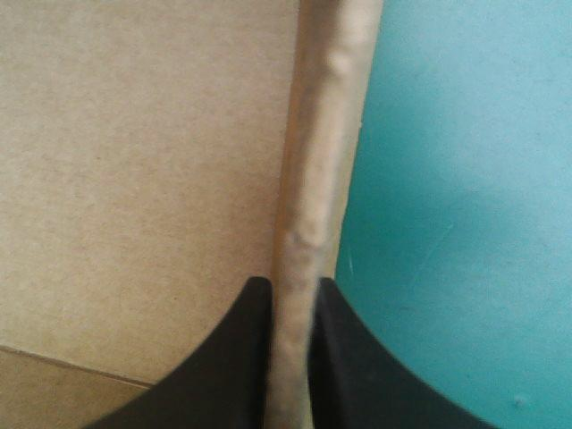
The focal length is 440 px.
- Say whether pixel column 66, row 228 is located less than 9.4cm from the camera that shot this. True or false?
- False
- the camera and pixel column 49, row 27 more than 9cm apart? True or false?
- True
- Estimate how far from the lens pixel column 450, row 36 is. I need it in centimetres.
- Roughly 13.6cm
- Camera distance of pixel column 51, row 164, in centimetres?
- Roughly 16.6cm
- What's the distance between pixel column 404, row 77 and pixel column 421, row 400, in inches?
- Roughly 4.0in
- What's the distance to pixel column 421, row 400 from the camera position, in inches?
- Roughly 2.6in
